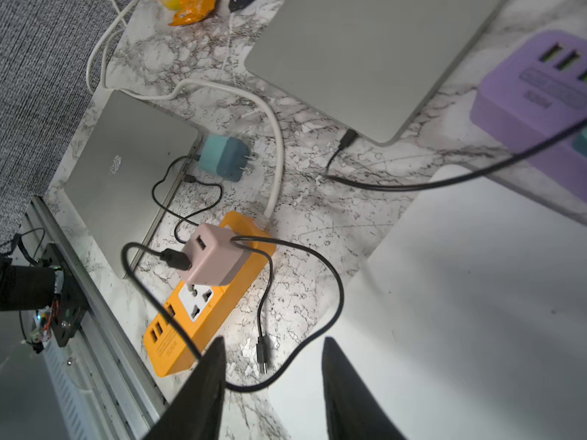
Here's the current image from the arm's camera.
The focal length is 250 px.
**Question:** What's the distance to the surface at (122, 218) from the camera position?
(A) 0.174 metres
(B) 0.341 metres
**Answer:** (B) 0.341 metres

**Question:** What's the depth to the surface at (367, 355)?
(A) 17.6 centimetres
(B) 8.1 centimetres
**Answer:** (A) 17.6 centimetres

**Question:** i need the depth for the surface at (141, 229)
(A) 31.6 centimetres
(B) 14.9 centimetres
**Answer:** (A) 31.6 centimetres

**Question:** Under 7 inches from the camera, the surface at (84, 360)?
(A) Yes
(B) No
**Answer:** (B) No

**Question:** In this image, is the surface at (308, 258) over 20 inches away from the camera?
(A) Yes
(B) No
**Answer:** (B) No

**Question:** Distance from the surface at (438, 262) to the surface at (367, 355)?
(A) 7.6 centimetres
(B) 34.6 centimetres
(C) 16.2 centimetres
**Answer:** (A) 7.6 centimetres

